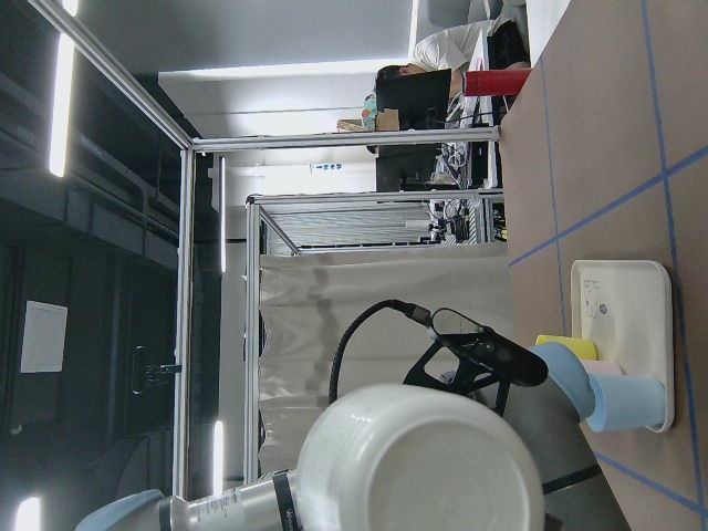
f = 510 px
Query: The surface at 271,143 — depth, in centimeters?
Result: 153.6
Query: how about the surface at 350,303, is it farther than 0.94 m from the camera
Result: yes
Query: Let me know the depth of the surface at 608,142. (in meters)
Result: 0.793
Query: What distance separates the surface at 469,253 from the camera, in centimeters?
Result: 202.4
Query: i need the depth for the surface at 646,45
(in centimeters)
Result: 67.2
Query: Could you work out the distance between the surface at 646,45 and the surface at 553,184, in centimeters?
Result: 39.9
